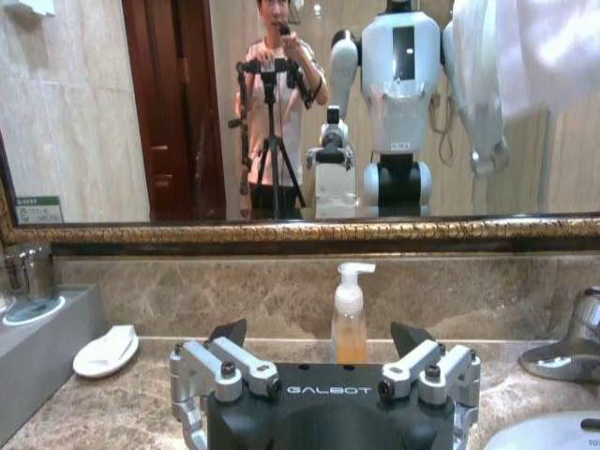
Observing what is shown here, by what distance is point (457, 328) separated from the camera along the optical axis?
54.8 cm

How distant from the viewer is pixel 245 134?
62.65 inches

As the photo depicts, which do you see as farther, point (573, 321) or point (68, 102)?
point (68, 102)

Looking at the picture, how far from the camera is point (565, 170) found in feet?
6.20

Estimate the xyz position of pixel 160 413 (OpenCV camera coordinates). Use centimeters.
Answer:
(-21.6, 21.1, 45.2)

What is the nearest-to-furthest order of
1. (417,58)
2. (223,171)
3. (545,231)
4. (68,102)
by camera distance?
(545,231) < (68,102) < (417,58) < (223,171)

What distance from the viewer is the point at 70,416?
1.495 ft

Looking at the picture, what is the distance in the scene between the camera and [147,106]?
5.479 feet

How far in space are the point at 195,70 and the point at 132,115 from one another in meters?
0.80

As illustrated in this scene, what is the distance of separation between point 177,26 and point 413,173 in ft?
4.91

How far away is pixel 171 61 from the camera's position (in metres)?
1.80

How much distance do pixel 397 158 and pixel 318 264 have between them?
28.67 inches

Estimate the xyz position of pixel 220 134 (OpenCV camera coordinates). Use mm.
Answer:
(-524, -432, 1891)

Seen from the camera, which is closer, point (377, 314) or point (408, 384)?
point (408, 384)

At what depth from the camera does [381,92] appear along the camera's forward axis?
3.643 feet

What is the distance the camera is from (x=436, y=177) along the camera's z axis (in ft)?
8.65

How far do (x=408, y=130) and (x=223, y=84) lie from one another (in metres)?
1.23
